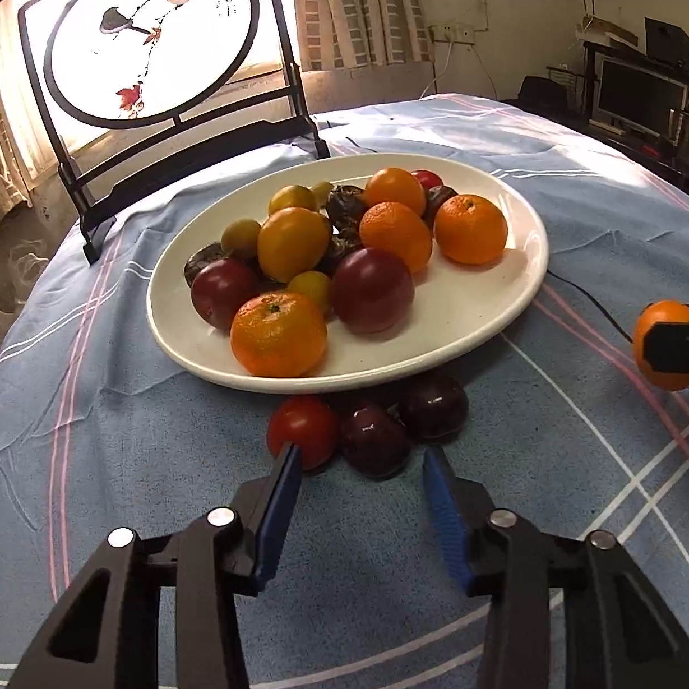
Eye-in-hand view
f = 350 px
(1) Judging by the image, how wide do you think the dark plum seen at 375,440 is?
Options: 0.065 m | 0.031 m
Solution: 0.031 m
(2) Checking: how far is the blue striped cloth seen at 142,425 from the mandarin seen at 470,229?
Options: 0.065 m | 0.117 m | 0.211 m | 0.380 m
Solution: 0.211 m
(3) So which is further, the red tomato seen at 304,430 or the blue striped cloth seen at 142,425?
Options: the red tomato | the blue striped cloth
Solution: the blue striped cloth
